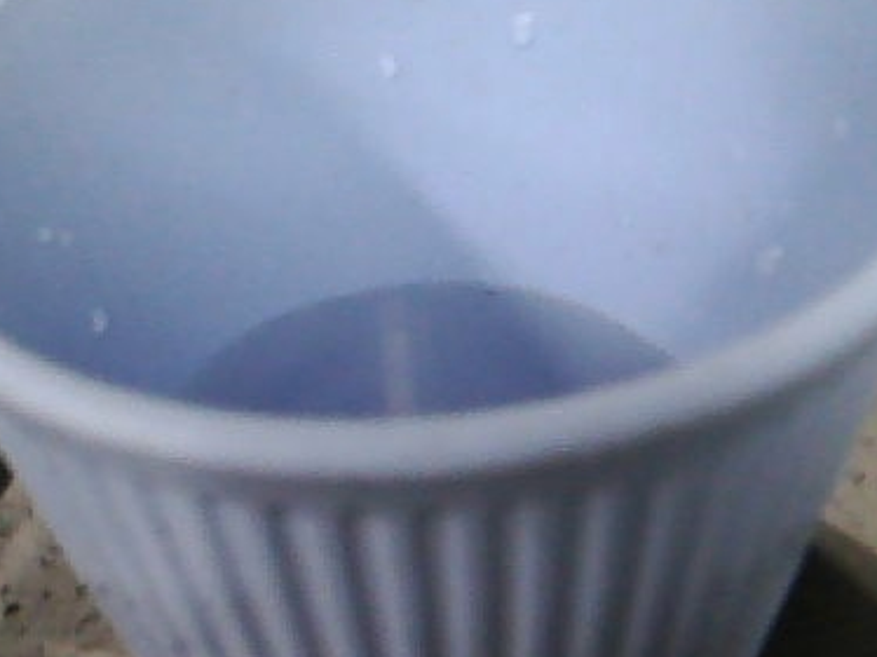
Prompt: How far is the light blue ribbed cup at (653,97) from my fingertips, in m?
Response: Distance is 0.060 metres.

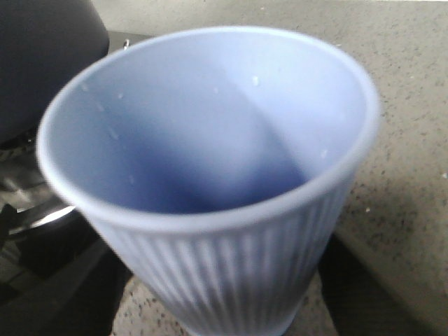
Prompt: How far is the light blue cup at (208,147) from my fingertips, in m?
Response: Distance is 0.041 metres.

